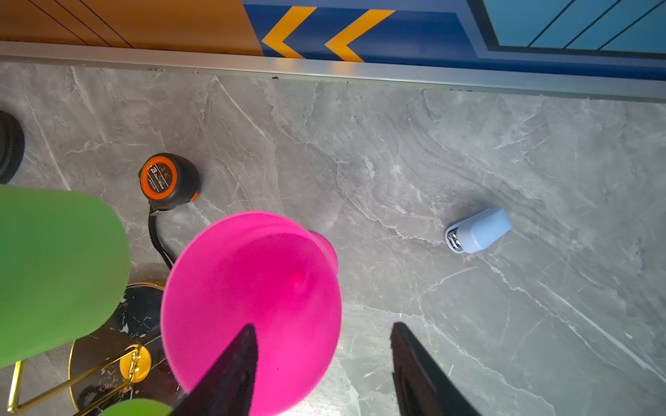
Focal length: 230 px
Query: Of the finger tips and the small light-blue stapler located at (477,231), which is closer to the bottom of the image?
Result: The finger tips are nearer the bottom of the image than the small light-blue stapler located at (477,231).
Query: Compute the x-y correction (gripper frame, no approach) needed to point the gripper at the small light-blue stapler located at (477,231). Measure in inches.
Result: It's 5.6 in to the right and 1.3 in down.
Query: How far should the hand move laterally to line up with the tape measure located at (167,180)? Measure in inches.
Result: It comes to 6.9 in to the left.
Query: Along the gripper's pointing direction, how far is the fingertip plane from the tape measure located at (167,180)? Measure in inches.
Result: Still 6.8 in.
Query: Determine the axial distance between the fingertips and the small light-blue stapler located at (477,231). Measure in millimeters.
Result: Something like 126 mm.
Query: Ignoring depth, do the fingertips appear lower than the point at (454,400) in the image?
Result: No.
